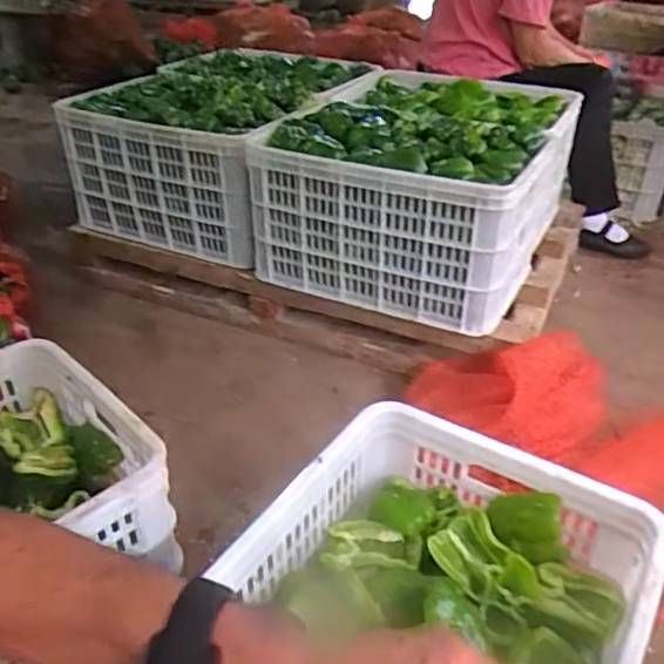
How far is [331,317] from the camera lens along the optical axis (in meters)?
1.306

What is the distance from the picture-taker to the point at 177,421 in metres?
1.211

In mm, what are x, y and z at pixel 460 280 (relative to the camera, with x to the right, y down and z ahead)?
(218, -87, 1143)

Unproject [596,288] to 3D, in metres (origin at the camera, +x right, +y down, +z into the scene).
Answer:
(0.633, -0.105, 1.613)

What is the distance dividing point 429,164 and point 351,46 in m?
1.113

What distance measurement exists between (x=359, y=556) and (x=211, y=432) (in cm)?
49.1

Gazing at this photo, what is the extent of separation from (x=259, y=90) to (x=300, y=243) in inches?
13.63

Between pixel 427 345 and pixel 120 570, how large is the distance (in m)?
0.963

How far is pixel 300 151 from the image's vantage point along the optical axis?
1125 millimetres

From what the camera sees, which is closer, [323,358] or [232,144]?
[232,144]

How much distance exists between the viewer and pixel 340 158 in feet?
3.733

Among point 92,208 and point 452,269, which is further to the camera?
point 92,208

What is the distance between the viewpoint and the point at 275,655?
0.333 metres

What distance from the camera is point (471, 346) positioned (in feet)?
4.025

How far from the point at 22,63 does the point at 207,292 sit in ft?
5.506

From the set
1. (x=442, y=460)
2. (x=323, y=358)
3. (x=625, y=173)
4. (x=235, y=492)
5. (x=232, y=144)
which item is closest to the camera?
(x=442, y=460)

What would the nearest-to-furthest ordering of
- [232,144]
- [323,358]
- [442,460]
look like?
[442,460], [232,144], [323,358]

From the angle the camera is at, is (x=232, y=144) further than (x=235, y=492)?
Yes

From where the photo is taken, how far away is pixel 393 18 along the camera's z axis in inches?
85.89

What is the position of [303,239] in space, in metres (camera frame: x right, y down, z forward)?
(-0.052, -0.167, 1.224)

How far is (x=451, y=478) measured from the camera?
825mm

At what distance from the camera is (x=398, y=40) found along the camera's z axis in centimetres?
212.7

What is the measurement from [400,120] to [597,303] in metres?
0.667
